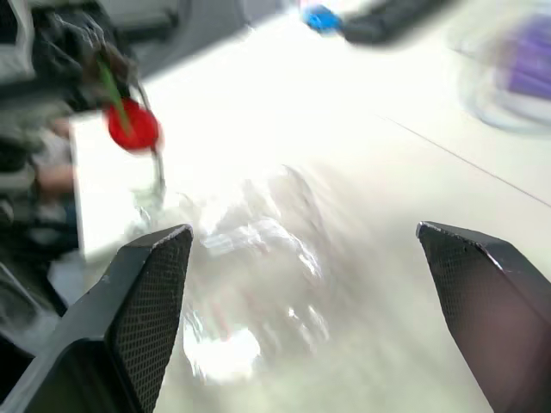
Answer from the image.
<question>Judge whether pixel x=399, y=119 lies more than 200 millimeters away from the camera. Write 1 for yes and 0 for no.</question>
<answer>1</answer>
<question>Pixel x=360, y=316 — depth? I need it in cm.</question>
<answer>24.7</answer>
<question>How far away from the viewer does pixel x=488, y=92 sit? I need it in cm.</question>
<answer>36.8</answer>
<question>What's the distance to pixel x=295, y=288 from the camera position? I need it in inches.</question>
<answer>11.1</answer>
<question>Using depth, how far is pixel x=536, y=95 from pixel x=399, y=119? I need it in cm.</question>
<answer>13.1</answer>
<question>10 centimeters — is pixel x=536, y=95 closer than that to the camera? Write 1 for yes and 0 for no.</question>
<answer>0</answer>
